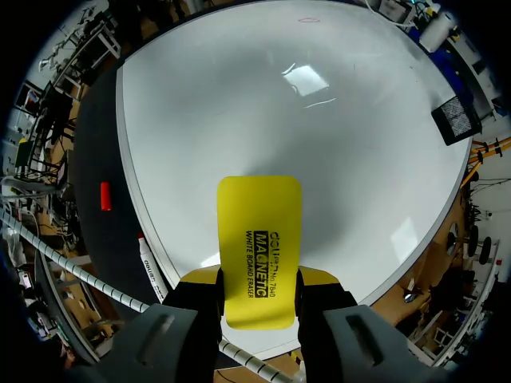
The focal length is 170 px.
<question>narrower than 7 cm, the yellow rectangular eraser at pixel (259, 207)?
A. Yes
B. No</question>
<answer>A</answer>
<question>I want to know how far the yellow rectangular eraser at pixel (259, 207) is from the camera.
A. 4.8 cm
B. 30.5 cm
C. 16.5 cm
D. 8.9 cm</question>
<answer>D</answer>
